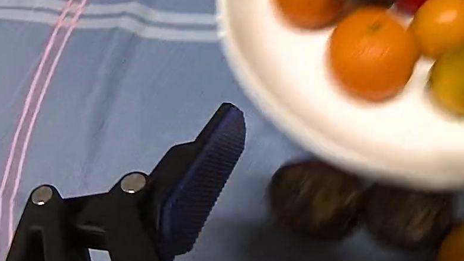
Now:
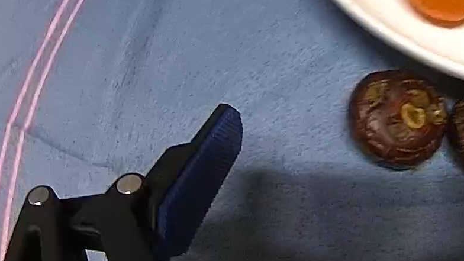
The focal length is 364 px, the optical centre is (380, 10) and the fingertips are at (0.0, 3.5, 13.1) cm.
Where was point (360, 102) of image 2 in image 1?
[275, 191]
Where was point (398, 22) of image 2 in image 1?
[315, 110]
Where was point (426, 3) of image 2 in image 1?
[348, 83]
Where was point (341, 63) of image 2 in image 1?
[270, 143]
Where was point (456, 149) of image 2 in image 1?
[371, 228]
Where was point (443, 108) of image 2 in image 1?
[358, 192]
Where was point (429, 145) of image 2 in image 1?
[341, 228]
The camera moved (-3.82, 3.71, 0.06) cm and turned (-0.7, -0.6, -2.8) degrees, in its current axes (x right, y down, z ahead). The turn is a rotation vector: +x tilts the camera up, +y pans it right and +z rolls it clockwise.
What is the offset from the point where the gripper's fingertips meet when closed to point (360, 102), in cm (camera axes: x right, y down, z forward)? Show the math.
Same point in image 1: (275, 191)
Lens distortion: too large to triangulate
Depth by eye: about 13.9 cm
Right of the camera = (x - centre x) * depth / focal length = (360 - 380) * 13.9 / 364 = -0.8 cm
Down from the camera = (y - centre y) * depth / focal length = (102 - 10) * 13.9 / 364 = 3.5 cm
From the fingertips = (right, down, depth) - fingertips = (-0.8, 3.5, 13.9) - (0.0, 3.5, 13.1) = (-0.8, 0.0, 0.8) cm
Would closing now pinch that exact spot? maybe
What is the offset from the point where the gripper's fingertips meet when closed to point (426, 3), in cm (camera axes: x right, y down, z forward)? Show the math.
Same point in image 1: (348, 83)
Lens distortion: small
With the camera's turn undone = (348, 83) rotated by (0.7, 0.6, 2.8) degrees = (349, 77)
Parallax in x = 349 - 426 = -77 px
Pixels from centre = 349 - 380 = -31 px
Depth = (focal length * move right - pixels from centre * move ahead) / parallax = (364 * (-3.82) - (-31) * 0.06) / (-77) = (-1390.48 - (-1.86)) / (-77) = -1388.62 / (-77) = 18.0 cm
Right of the camera = (x - centre x) * depth / focal length = (426 - 380) * 18.0 / 364 = 2.3 cm
Down from the camera = (y - centre y) * depth / focal length = (3 - 10) * 18.0 / 364 = -0.3 cm
From the fingertips = (right, down, depth) - fingertips = (2.3, -0.3, 18.0) - (0.0, 3.5, 13.1) = (2.3, -3.8, 4.9) cm
Would closing now pinch that exact spot? no
